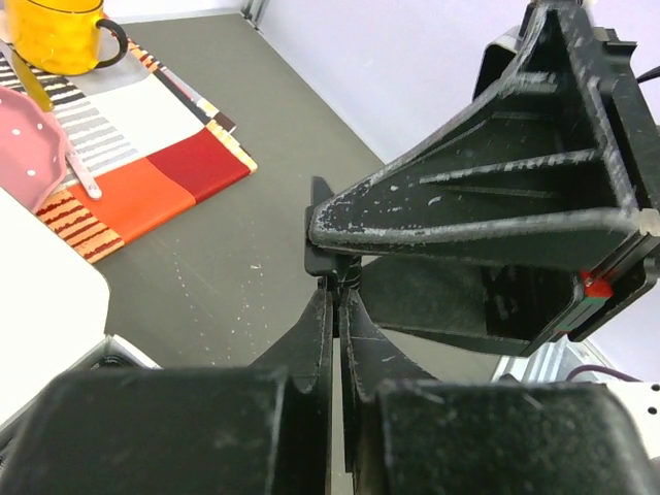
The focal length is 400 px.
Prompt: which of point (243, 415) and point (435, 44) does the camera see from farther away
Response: Point (435, 44) is further.

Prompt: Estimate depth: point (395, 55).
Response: I'd say 0.639 metres.

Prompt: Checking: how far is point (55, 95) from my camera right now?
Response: Depth: 0.440 metres.

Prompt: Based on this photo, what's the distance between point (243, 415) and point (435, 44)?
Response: It's about 0.669 metres.

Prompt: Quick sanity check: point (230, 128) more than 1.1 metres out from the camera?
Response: No.

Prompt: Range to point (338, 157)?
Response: I'd say 0.633 metres.

